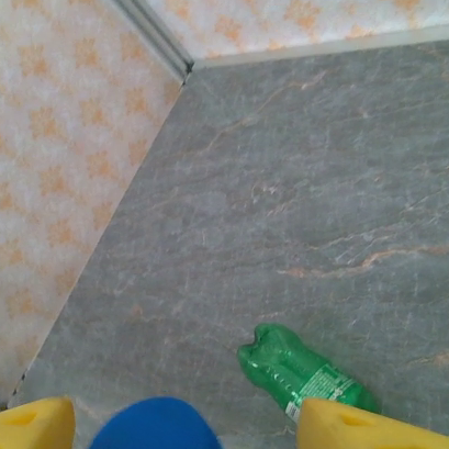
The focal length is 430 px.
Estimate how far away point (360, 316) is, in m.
0.41
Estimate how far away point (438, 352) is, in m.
0.35
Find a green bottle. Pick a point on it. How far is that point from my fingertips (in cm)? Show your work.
Where the fingertips would meet: at (187, 418), depth ≈ 9.3 cm
Green bottle: at (302, 375), depth ≈ 35.5 cm
Ahead = object depth − fingertip depth = 35.5 − 9.3 = 26.2 cm
Right of the fingertips ≈ 9.6 cm
Down from the fingertips ≈ 6.4 cm
Total distance = √(ahead² + right² + down²) = √(26.2² + 9.6² + 6.4²) = 28.6 cm
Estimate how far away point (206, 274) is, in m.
0.55
